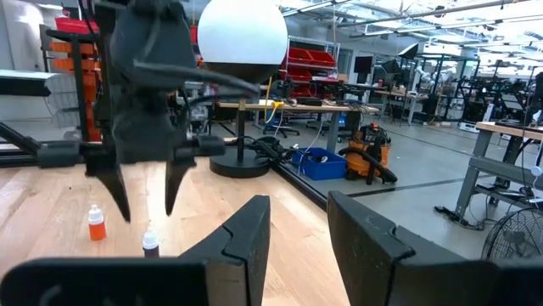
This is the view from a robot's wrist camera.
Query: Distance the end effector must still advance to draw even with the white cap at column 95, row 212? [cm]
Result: 23.0 cm
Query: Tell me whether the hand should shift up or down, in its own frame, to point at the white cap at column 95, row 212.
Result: down
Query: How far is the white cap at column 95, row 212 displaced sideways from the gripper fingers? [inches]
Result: 10.2 in to the left
